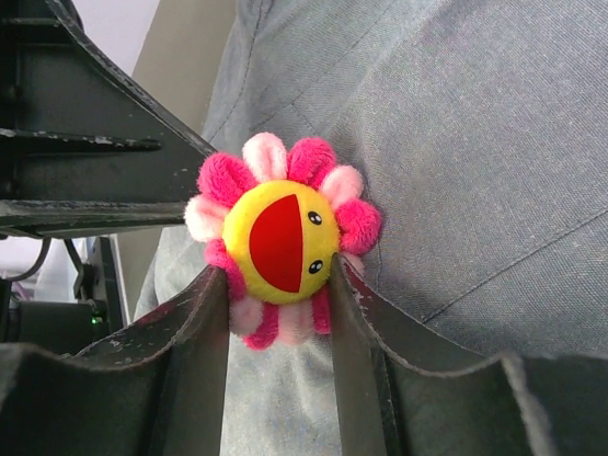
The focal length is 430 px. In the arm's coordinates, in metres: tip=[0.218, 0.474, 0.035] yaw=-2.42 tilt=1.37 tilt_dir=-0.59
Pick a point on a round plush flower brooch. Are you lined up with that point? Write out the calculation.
Round plush flower brooch: pixel (274, 212)
Going straight down, the gripper lands at: (283, 263)
Offset right in the picture ≈ 0.016 m, ignoring height (the point only appears left of the landing spot because of the viewpoint)
Offset up in the picture ≈ 0.010 m
Picture right, in the arm's axes = (cos(yaw), sin(yaw)) = (cos(-2.42), sin(-2.42)) = (-0.751, -0.661)
Picture up, in the arm's axes = (-sin(yaw), cos(yaw)) = (0.661, -0.751)
Move = offset right × picture right + offset up × picture up = 0.016 × (-0.751, -0.661) + 0.010 × (0.661, -0.751) = (-0.005, -0.018) m
New position = tip + move = (0.218, 0.474) + (-0.005, -0.018) = (0.213, 0.456) m
Distance to move = √((-0.005)² + (-0.018)²) = 0.019 m
Lined up (within 0.02 m)? 0.019 < 0.02, so yes
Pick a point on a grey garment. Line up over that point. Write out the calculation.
Grey garment: pixel (468, 70)
Going straight down, the gripper lands at: (283, 263)
Offset right in the picture ≈ 0.069 m
Offset up in the picture ≈ 0.046 m
Picture right, in the arm's axes = (cos(yaw), sin(yaw)) = (cos(-2.42), sin(-2.42)) = (-0.751, -0.661)
Picture up, in the arm's axes = (-sin(yaw), cos(yaw)) = (0.661, -0.751)
Move = offset right × picture right + offset up × picture up = 0.069 × (-0.751, -0.661) + 0.046 × (0.661, -0.751) = (-0.021, -0.080) m
New position = tip + move = (0.218, 0.474) + (-0.021, -0.080) = (0.197, 0.394) m
Distance to move = √((-0.021)² + (-0.080)²) = 0.083 m
Lined up before moving (within 0.02 m)? 0.083 ≥ 0.02, so no
